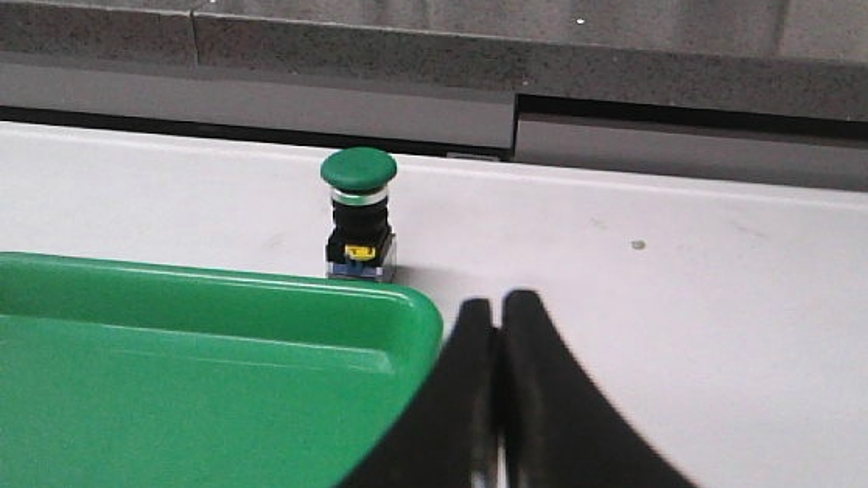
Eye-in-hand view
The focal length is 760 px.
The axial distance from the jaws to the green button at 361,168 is 255 millimeters.
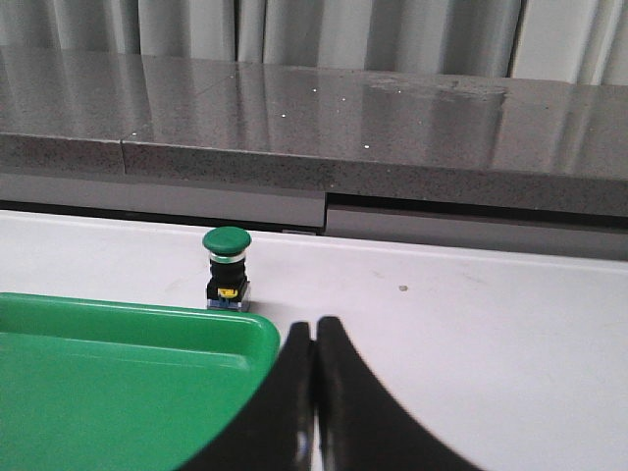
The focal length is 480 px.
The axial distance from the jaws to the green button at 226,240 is 255 millimeters.
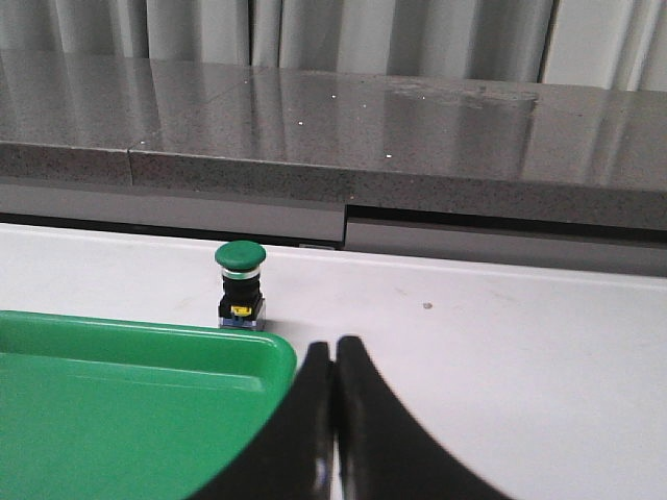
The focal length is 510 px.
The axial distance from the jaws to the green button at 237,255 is 255 millimeters.
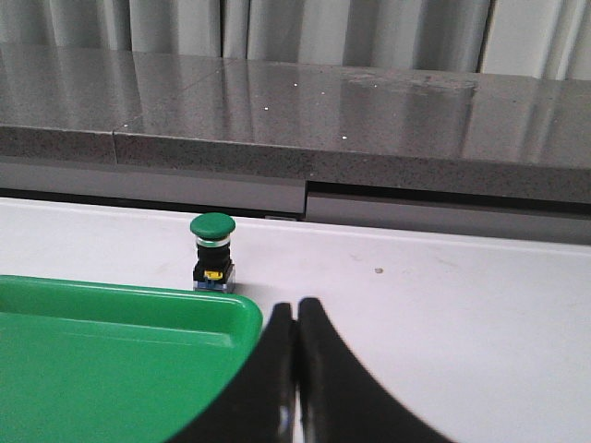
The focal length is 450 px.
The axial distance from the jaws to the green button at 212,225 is 254 millimeters.
